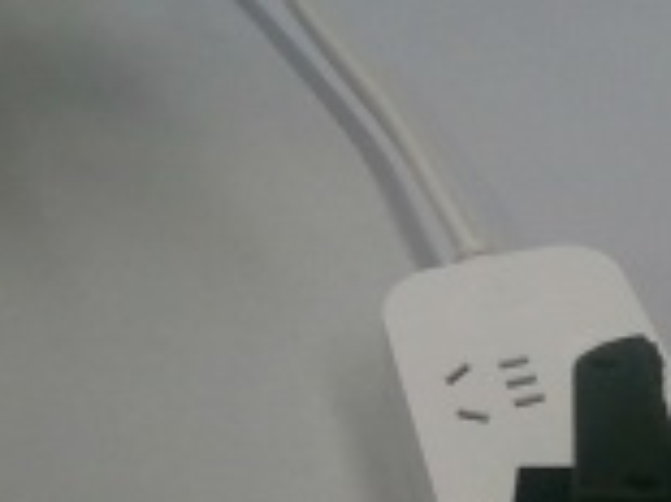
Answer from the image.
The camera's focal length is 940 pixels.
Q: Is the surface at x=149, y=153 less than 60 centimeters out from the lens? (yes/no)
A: yes
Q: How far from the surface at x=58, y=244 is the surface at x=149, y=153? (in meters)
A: Around 0.051 meters.
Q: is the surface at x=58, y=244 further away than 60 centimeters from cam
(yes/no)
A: no
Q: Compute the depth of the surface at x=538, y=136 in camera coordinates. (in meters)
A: Looks like 0.352 meters.
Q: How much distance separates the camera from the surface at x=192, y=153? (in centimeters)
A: Somewhere near 36.0 centimeters.
